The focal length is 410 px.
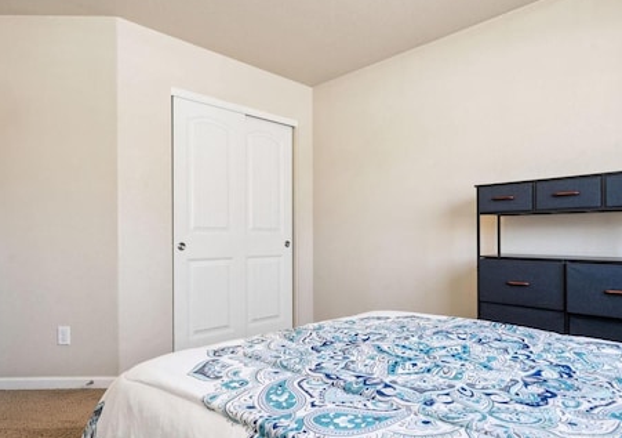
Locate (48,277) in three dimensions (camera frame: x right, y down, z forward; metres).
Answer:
(-1.78, 0.41, 2.95)

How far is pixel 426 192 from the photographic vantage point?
10.3ft

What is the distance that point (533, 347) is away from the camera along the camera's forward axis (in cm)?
120

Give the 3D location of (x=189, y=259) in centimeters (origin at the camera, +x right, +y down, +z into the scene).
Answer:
(-93, 32, 328)

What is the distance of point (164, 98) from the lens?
3.22 meters

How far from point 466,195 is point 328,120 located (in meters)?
1.66

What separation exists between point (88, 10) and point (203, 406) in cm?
299

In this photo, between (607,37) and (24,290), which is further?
(24,290)

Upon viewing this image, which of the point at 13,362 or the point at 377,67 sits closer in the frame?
the point at 13,362

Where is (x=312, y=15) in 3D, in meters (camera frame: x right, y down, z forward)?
(0.02, -1.37, 2.89)

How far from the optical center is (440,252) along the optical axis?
3.02 metres

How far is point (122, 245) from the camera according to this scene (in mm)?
2952

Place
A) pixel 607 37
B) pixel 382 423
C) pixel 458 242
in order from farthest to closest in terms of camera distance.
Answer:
pixel 458 242 → pixel 607 37 → pixel 382 423

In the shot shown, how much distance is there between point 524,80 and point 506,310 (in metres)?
1.50

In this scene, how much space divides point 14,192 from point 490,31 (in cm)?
344

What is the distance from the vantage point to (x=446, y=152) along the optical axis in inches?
120

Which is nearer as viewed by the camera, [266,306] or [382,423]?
[382,423]

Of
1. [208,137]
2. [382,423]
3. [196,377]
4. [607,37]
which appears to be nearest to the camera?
[382,423]

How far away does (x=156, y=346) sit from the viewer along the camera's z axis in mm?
3067

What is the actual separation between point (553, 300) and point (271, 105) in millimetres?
2871

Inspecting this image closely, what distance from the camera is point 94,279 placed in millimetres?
2930

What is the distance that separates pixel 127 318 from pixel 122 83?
1.62 metres

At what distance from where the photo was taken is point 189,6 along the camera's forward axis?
2840 mm
